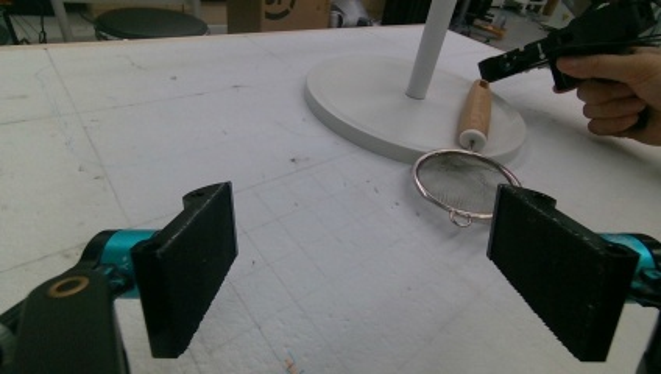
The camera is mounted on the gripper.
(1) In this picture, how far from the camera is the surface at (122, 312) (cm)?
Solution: Its depth is about 11.5 cm.
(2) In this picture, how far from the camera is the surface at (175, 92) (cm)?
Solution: Its depth is about 28.4 cm.
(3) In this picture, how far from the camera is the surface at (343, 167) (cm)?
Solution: Its depth is about 23.6 cm.
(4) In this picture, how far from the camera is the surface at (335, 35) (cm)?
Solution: Its depth is about 51.2 cm.
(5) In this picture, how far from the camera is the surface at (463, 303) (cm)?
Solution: Its depth is about 16.2 cm.
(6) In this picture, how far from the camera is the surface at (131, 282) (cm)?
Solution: Its depth is about 7.1 cm.
